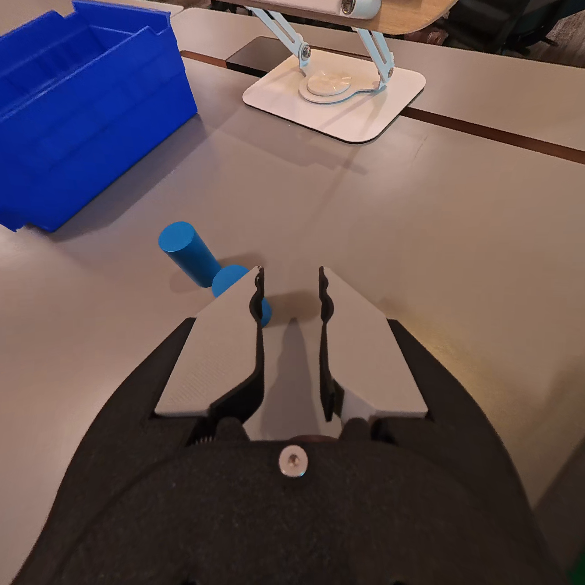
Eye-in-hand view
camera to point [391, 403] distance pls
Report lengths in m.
0.065 m
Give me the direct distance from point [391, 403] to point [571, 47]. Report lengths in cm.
284.0 cm
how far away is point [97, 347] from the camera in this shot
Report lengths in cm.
22.5 cm
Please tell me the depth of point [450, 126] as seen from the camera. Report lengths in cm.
29.4 cm
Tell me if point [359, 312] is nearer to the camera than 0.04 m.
nope
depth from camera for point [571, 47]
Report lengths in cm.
158.5 cm
